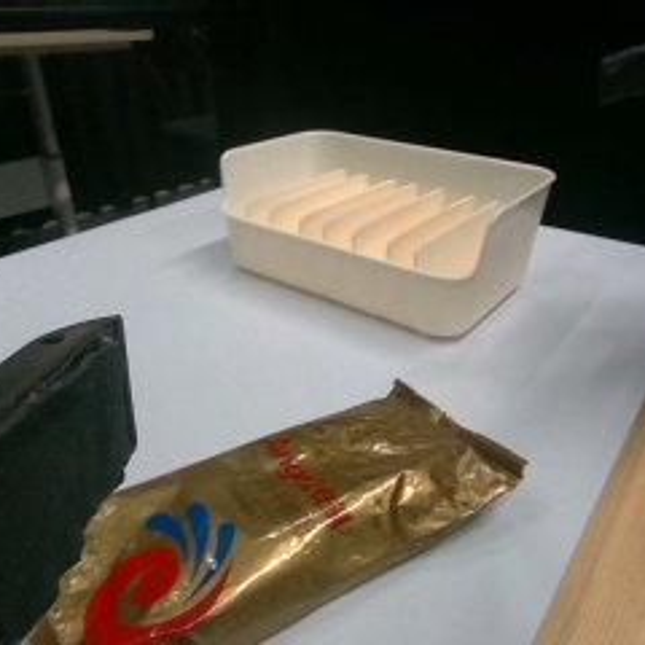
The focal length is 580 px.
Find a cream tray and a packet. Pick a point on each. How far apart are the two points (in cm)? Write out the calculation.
Cream tray: pixel (388, 224), depth ≈ 41.1 cm
Packet: pixel (229, 544), depth ≈ 21.0 cm
Difference in the image plane ≈ 16.4 cm
Depth difference = 41.1 - 21.0 = 20.1 cm
Distance = sqrt(difference in the image plane^2 + depth difference^2) = sqrt(16.4^2 + 20.1^2) = 25.9 cm
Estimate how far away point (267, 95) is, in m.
1.382
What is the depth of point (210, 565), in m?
0.202
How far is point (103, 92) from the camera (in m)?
2.166
